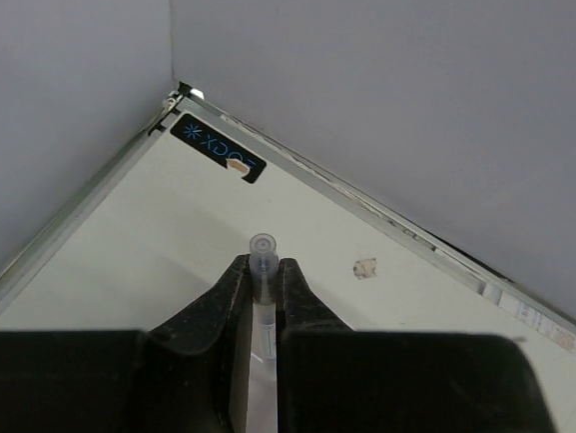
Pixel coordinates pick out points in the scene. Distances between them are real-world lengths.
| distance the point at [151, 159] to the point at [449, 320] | 370 millimetres |
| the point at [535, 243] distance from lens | 425 millimetres |
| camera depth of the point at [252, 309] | 131 millimetres |
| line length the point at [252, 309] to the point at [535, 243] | 406 millimetres |
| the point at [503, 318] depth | 451 millimetres |
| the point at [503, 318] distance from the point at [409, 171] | 205 millimetres |
